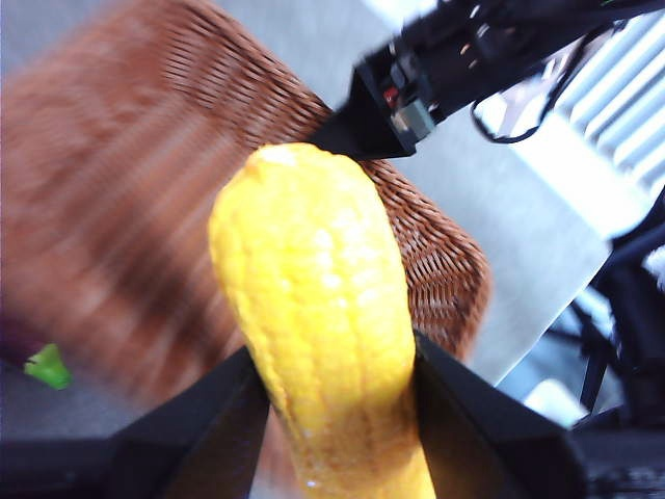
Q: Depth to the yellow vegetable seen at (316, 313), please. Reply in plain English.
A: Judging by eye, the yellow vegetable seen at (316, 313) is 11.8 centimeters from the camera.
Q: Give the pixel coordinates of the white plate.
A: The camera can't see the white plate from here.
